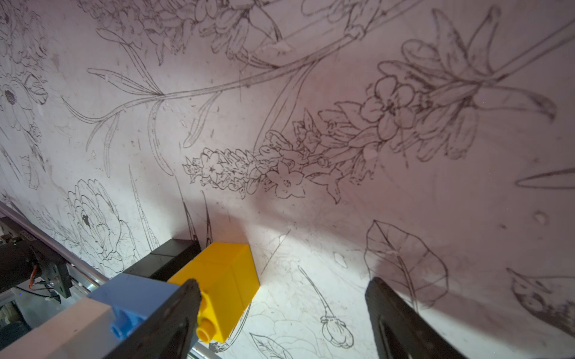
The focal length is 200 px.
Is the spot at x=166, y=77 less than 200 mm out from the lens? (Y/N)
Y
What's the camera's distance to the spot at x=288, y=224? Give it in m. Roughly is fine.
approximately 0.12 m
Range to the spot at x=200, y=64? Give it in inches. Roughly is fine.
approximately 4 in
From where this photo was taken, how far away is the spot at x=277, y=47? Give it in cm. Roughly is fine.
approximately 9 cm
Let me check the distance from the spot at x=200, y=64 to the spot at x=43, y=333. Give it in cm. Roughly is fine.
approximately 14 cm
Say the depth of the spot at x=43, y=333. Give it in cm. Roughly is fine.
approximately 9 cm
